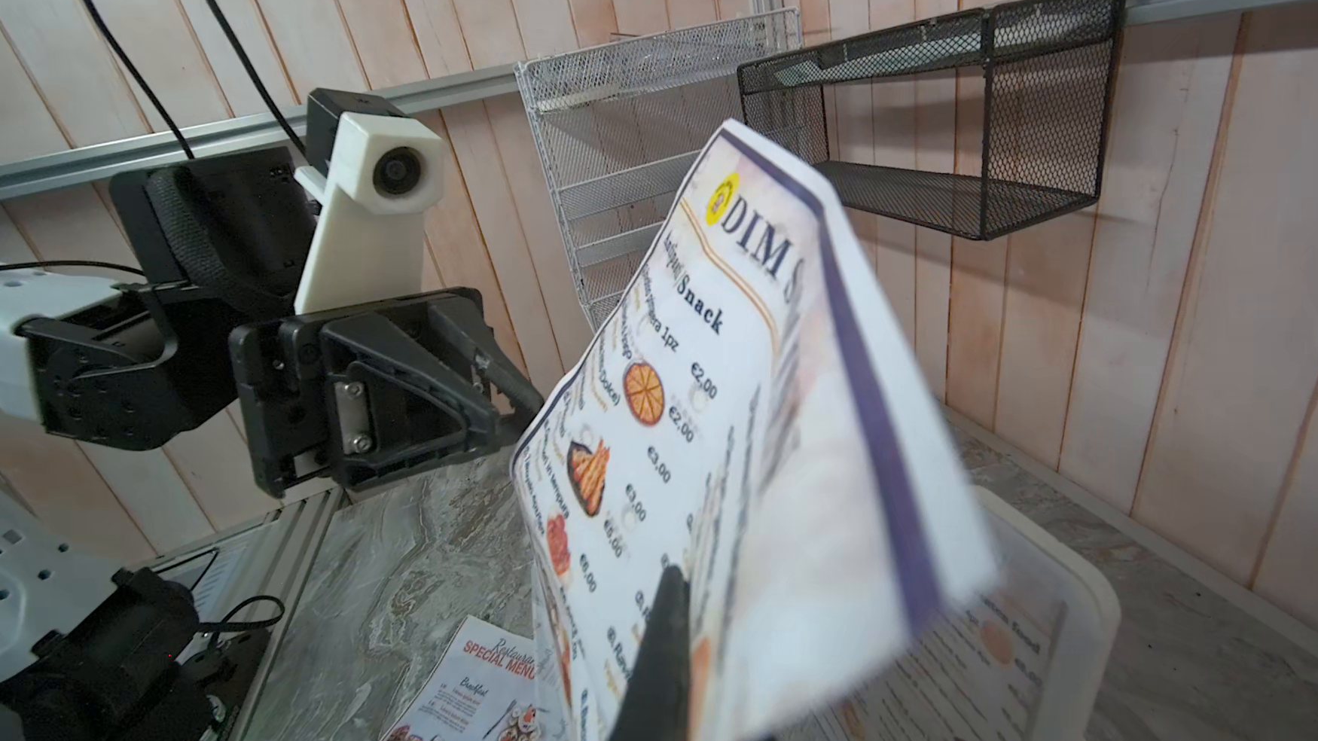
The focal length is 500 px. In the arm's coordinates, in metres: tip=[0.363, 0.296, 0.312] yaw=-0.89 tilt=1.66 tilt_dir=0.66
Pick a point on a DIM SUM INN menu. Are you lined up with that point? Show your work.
DIM SUM INN menu: at (735, 445)
Where the gripper would land, going straight down: (697, 593)
Error right in the image ≈ 0.012 m
Error up in the image ≈ 0.018 m
Image right, in the arm's axes = (cos(yaw), sin(yaw)) = (cos(-0.89), sin(-0.89)) = (0.629, -0.777)
Image up, in the arm's axes = (-sin(yaw), cos(yaw)) = (0.777, 0.629)
Move = error right × image right + error up × image up = 0.012 × (0.629, -0.777) + 0.018 × (0.777, 0.629) = (0.022, 0.002) m
New position = tip + move = (0.363, 0.296) + (0.022, 0.002) = (0.385, 0.298) m
Distance to move = √(0.022² + 0.002²) = 0.022 m
Lined up (within 0.02 m)? 0.022 ≥ 0.02, so no
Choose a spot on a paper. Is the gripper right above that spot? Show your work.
Paper: at (499, 727)
Where the gripper would land, going straight down: (697, 593)
Error right in the image ≈ -0.022 m
Error up in the image ≈ -0.030 m
Image right, in the arm's axes = (cos(yaw), sin(yaw)) = (cos(-0.89), sin(-0.89)) = (0.629, -0.777)
Image up, in the arm's axes = (-sin(yaw), cos(yaw)) = (0.777, 0.629)
Move = error right × image right + error up × image up = -0.022 × (0.629, -0.777) + (-0.030) × (0.777, 0.629) = (-0.037, -0.002) m
New position = tip + move = (0.363, 0.296) + (-0.037, -0.002) = (0.326, 0.294) m
Distance to move = √((-0.037)² + (-0.002)²) = 0.037 m
Lined up (within 0.02 m)? 0.037 ≥ 0.02, so no
